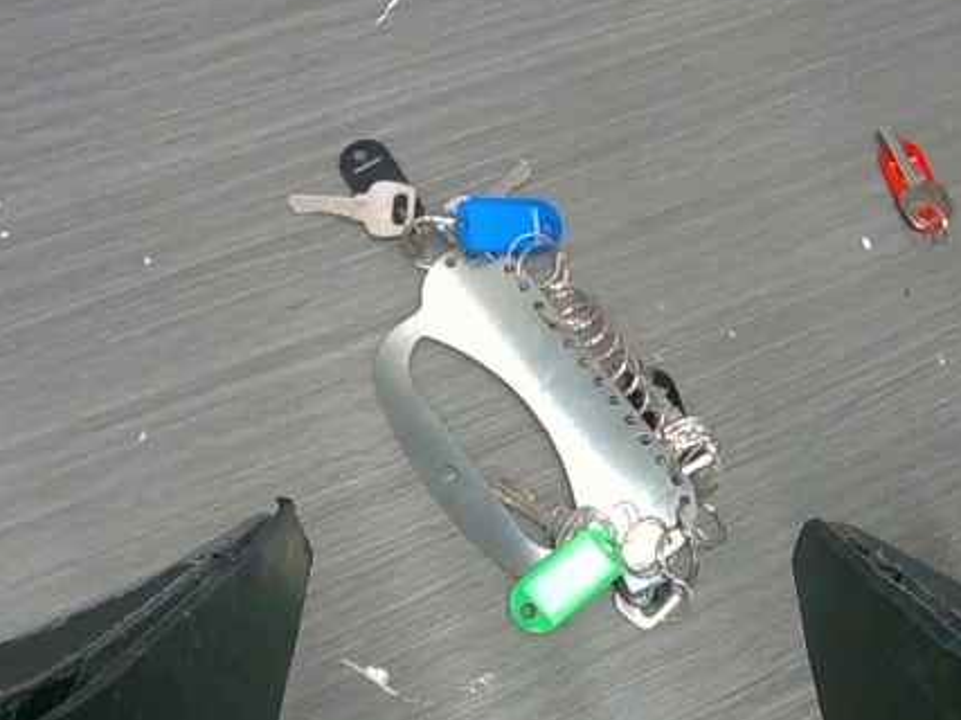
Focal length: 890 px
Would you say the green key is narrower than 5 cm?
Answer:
Yes
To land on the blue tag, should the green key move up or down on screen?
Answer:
up
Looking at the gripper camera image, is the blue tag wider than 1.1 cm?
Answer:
Yes
